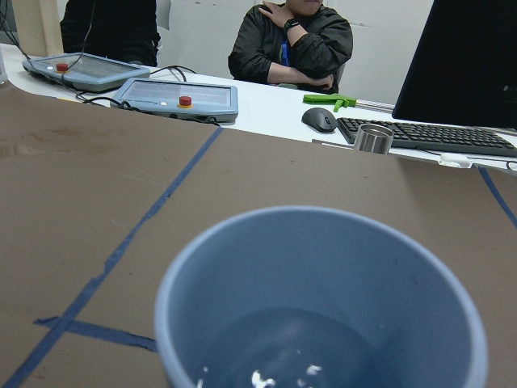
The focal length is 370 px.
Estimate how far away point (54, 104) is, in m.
0.595
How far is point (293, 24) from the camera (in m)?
1.409
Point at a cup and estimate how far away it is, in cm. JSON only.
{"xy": [374, 137], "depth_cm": 59.7}
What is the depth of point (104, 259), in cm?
31.2
